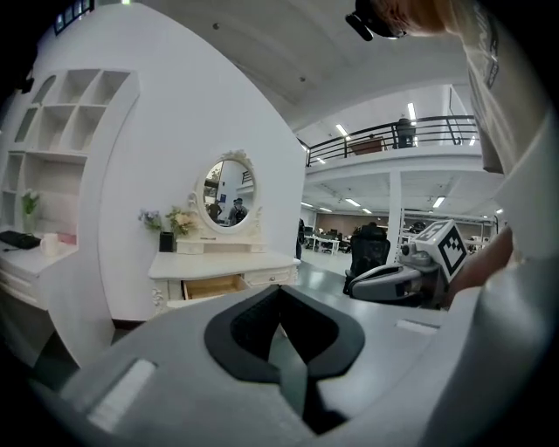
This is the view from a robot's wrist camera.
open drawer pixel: (212, 285)
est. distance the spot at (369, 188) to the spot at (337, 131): 3.02 m
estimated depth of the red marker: Red marker not found
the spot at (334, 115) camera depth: 4.09 m
